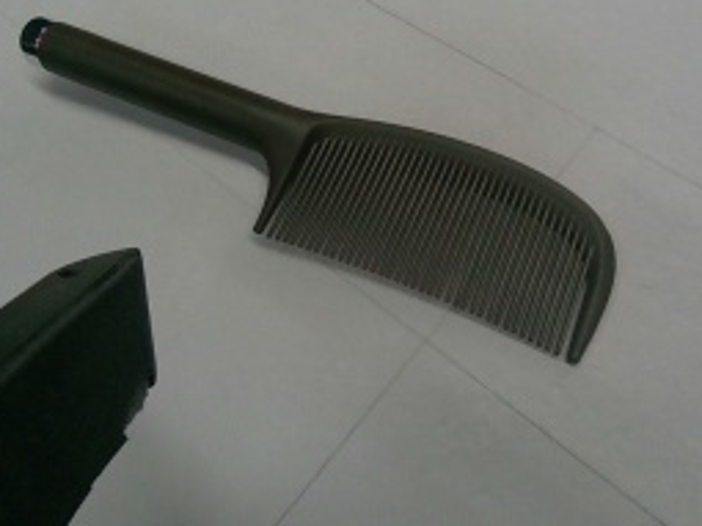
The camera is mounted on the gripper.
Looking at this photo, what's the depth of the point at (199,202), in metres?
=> around 0.206 m
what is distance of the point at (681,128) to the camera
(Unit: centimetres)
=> around 19.0 cm
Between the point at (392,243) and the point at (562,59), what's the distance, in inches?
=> around 3.7 in
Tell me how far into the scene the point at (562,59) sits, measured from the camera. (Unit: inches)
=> around 8.1 in
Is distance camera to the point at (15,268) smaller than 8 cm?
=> nope
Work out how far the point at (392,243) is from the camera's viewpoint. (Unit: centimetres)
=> around 18.6 cm
